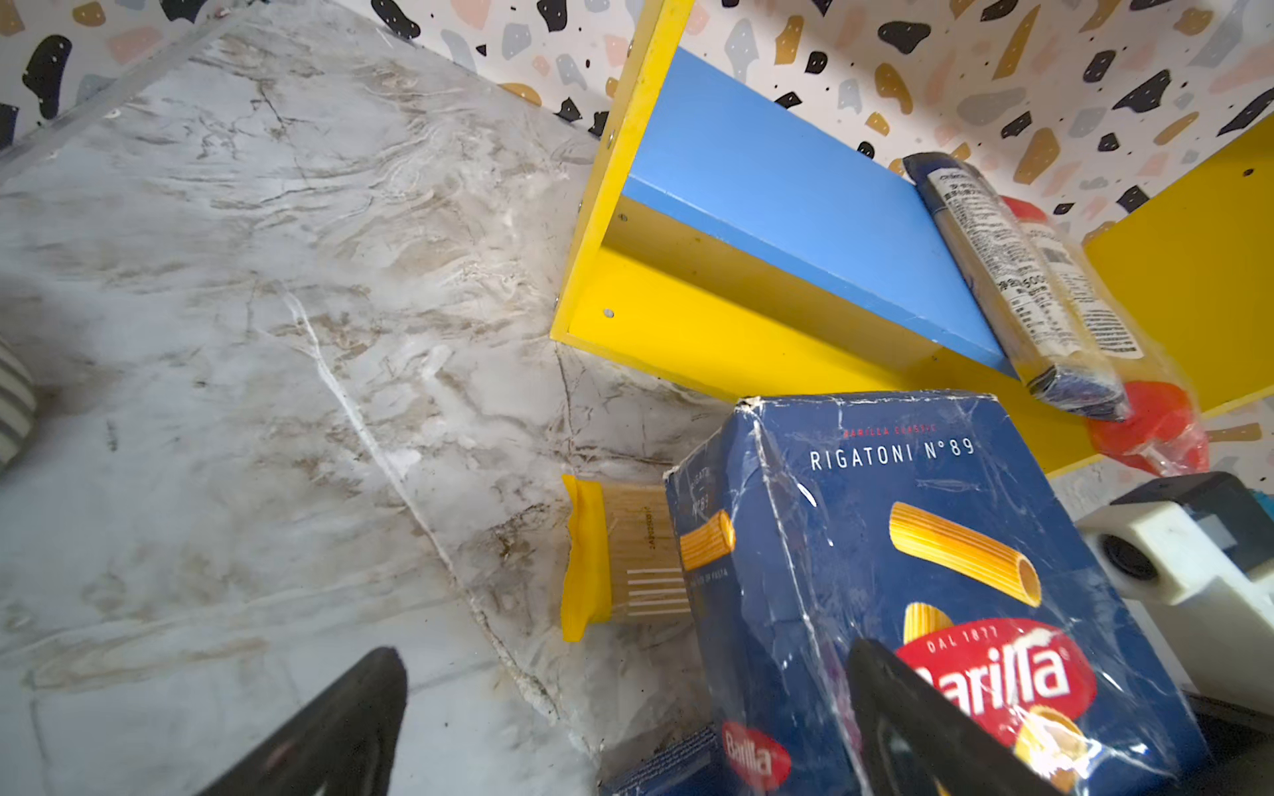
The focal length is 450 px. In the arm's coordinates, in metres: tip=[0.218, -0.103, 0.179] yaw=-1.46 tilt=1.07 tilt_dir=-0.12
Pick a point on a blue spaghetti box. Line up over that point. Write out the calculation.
Blue spaghetti box: at (869, 515)
Spot straight below the gripper: (492, 703)
Offset right in the picture ≈ 0.098 m
Offset up in the picture ≈ 0.048 m
Picture right, in the arm's axes = (cos(yaw), sin(yaw)) = (cos(-1.46), sin(-1.46)) = (0.111, -0.994)
Picture up, in the arm's axes = (-sin(yaw), cos(yaw)) = (0.994, 0.111)
Move = offset right · picture right + offset up · picture up = 0.098 · (0.111, -0.994) + 0.048 · (0.994, 0.111) = (0.059, -0.092) m
Target = tip + move = (0.218, -0.103) + (0.059, -0.092) = (0.277, -0.195) m
Distance to move = √(0.059² + (-0.092)²) = 0.109 m
Lined up before the move (within 0.02 m)? 0.109 ≥ 0.02, so no
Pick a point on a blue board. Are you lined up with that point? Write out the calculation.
Blue board: at (736, 167)
Spot straight below the gripper: (492, 703)
Offset right in the picture ≈ 0.098 m
Offset up in the picture ≈ 0.288 m
Picture right, in the arm's axes = (cos(yaw), sin(yaw)) = (cos(-1.46), sin(-1.46)) = (0.111, -0.994)
Picture up, in the arm's axes = (-sin(yaw), cos(yaw)) = (0.994, 0.111)
Move = offset right · picture right + offset up · picture up = 0.098 · (0.111, -0.994) + 0.288 · (0.994, 0.111) = (0.297, -0.065) m
Target = tip + move = (0.218, -0.103) + (0.297, -0.065) = (0.515, -0.168) m
Distance to move = √(0.297² + (-0.065)²) = 0.304 m
Lined up (within 0.02 m)? 0.304 ≥ 0.02, so no
